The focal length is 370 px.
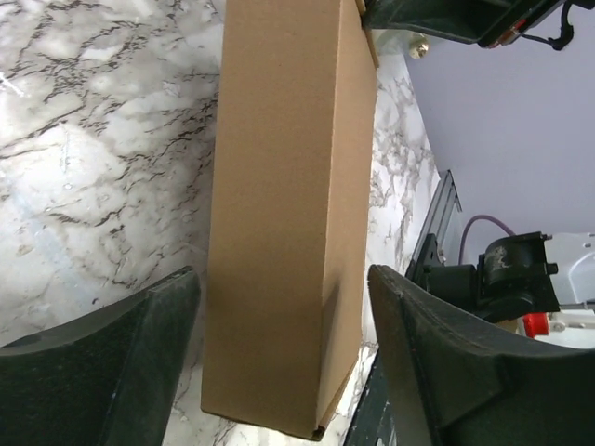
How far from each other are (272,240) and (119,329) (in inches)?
2.43

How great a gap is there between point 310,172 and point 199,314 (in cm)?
10.3

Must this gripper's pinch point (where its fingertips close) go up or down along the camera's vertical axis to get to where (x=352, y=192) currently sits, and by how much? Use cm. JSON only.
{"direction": "up", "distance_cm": 3.5}

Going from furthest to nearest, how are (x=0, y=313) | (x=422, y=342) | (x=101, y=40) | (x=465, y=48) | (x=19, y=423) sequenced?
1. (x=465, y=48)
2. (x=101, y=40)
3. (x=0, y=313)
4. (x=422, y=342)
5. (x=19, y=423)

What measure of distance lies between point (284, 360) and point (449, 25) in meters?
0.186

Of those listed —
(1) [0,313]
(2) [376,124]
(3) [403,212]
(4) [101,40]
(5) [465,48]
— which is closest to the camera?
(1) [0,313]

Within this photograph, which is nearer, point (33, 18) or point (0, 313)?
point (0, 313)

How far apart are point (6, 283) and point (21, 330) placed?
17 mm

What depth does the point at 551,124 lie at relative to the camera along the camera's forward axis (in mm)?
586

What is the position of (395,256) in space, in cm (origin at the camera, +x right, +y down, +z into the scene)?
(11.1, 3.4, 42.8)

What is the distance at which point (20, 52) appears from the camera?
13.7 cm

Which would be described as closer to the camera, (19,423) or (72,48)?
(19,423)

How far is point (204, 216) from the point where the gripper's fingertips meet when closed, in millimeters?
72

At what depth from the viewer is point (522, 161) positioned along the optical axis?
0.633m

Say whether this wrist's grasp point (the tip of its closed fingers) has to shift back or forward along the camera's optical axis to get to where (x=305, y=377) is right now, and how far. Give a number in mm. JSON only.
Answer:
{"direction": "back", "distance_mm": 22}

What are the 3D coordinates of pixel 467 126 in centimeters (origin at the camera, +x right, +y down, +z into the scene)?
(29.5, -18.0, 64.4)

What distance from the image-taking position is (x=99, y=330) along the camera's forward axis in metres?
0.081

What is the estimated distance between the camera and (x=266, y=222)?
0.442 feet

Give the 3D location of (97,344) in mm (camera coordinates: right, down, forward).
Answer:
(-42, 24, 75)

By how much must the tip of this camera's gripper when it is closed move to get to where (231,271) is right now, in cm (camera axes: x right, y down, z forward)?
(-1.9, -0.2, -1.2)

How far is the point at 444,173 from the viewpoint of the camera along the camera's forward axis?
0.691 metres

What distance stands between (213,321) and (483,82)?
24.83 inches

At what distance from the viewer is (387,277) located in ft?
0.417

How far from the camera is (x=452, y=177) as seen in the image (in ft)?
2.318

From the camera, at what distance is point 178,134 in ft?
0.632

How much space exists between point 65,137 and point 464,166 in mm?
678
